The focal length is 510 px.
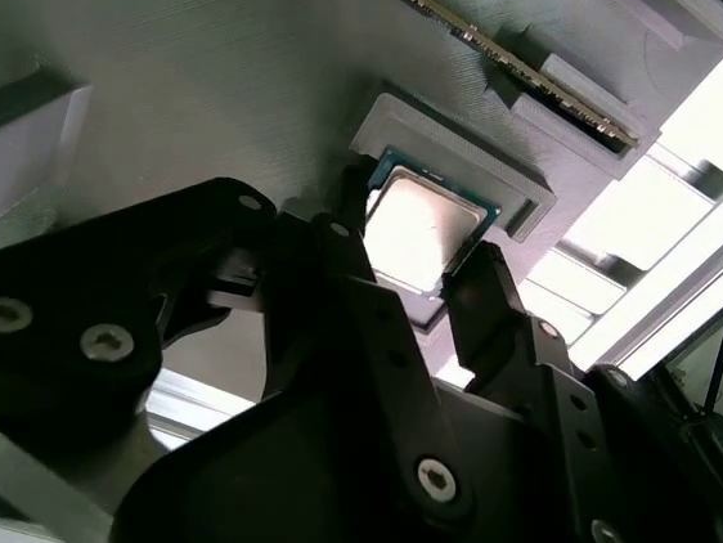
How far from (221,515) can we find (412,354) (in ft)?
0.127

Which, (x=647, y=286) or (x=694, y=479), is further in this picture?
(x=647, y=286)

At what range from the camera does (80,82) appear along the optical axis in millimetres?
138

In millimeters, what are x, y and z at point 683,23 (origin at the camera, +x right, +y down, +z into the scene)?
(75, -58, 115)

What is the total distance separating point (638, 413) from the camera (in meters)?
0.100

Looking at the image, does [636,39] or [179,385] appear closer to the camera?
[636,39]

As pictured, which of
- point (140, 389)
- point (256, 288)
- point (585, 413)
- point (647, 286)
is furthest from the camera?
point (647, 286)

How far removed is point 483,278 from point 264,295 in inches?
2.36

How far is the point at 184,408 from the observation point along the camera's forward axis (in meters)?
0.222

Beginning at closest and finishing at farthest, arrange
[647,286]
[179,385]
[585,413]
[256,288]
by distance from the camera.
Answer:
1. [585,413]
2. [256,288]
3. [647,286]
4. [179,385]

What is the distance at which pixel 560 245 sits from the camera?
17.1cm

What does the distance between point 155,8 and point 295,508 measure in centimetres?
12.3

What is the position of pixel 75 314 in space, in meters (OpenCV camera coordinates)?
(-0.039, 0.006, 0.070)

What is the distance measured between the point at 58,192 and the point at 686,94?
18.4 centimetres

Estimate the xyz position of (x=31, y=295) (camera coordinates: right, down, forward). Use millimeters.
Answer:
(-45, 3, 71)

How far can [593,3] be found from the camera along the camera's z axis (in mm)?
122

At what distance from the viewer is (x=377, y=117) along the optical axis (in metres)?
0.130

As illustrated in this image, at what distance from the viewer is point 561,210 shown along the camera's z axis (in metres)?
0.154

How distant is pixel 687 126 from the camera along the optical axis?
0.147 meters

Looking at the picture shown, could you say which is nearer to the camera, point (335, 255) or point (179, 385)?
point (335, 255)

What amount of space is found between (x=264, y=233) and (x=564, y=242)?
0.359 ft

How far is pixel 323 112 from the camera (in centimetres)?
14.0

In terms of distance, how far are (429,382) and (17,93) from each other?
12.2 cm
